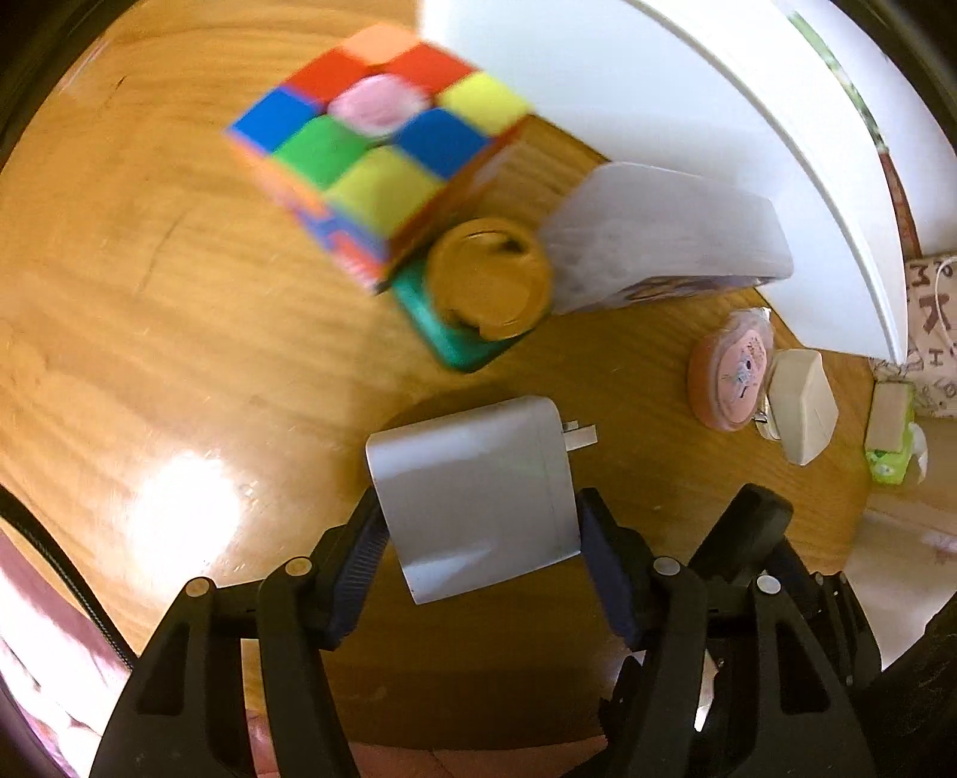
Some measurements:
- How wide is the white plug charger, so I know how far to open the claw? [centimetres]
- 5.6 cm
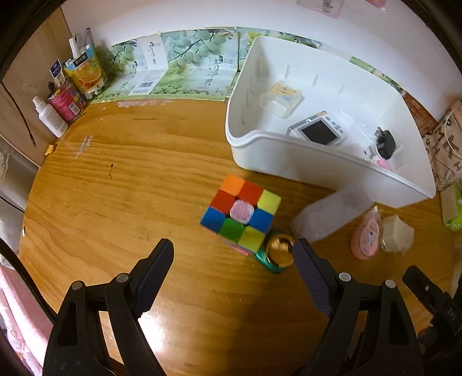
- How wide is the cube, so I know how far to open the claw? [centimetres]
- 5.3 cm
